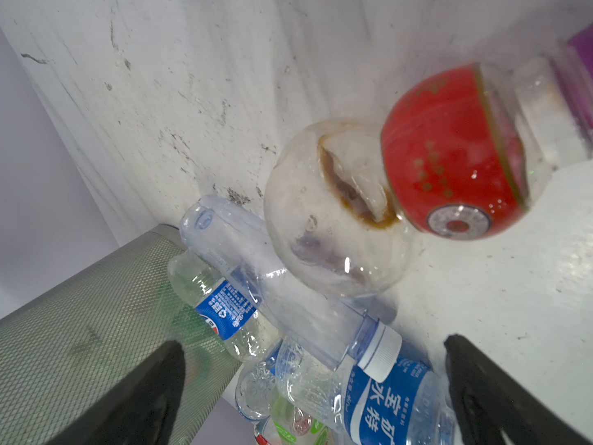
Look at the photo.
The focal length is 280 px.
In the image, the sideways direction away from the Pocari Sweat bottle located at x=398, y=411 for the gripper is left.
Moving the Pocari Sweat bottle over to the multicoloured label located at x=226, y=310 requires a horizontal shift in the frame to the left.
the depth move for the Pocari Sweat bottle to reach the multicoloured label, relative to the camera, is farther
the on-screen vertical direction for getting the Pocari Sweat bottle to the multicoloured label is up
